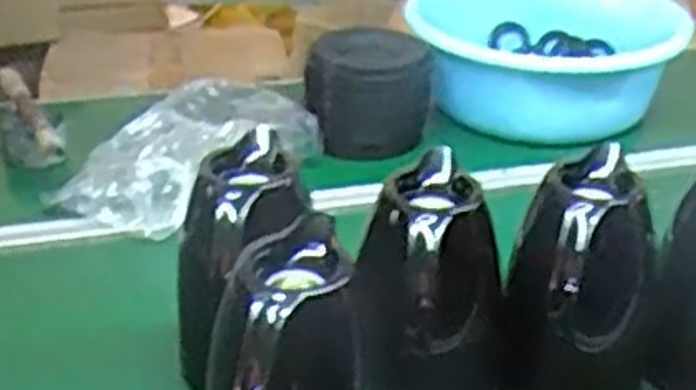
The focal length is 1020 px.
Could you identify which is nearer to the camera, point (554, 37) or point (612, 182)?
point (612, 182)

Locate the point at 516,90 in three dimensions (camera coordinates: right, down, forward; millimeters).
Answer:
(221, -138, 1326)

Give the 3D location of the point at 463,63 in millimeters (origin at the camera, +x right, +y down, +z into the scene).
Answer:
(146, -166, 1283)

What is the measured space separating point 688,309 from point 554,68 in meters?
0.546

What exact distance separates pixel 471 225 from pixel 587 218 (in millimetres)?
88

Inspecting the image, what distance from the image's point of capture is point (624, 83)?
1.344 m

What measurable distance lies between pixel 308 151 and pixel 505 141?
11.72 inches

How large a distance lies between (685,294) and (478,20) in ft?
2.585

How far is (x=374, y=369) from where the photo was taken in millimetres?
738

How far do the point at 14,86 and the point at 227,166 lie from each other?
1.840ft

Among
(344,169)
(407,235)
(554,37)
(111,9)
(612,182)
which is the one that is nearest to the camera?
(407,235)

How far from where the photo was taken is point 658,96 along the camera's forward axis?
1356mm

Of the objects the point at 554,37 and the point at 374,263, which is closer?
the point at 374,263

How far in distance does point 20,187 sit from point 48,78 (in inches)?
29.73

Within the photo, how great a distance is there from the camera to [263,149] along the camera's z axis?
0.846m

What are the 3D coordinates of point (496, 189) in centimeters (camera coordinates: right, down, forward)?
(17.1, -0.7, 116.2)

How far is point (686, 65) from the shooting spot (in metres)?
1.335

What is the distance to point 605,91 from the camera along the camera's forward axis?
1.348 meters

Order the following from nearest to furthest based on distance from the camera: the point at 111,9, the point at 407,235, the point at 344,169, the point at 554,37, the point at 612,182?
the point at 407,235 < the point at 612,182 < the point at 344,169 < the point at 554,37 < the point at 111,9

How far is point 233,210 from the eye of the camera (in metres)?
0.771

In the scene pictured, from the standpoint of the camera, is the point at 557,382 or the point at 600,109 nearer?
the point at 557,382

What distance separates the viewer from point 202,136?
1.144 meters

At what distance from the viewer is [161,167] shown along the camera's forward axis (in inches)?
41.81
